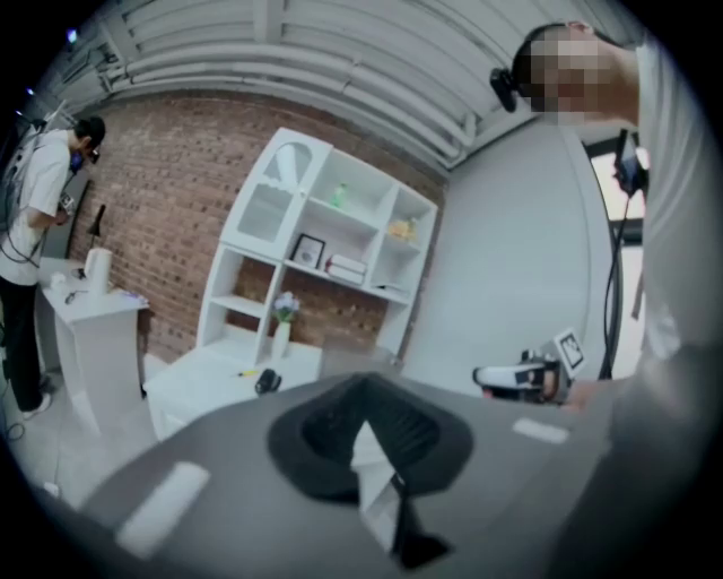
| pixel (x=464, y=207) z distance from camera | 45.9in |
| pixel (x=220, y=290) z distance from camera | 26.8in |
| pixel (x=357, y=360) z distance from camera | 24.8in |
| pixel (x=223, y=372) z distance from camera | 20.6in |
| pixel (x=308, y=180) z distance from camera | 26.9in |
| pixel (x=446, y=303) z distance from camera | 44.4in |
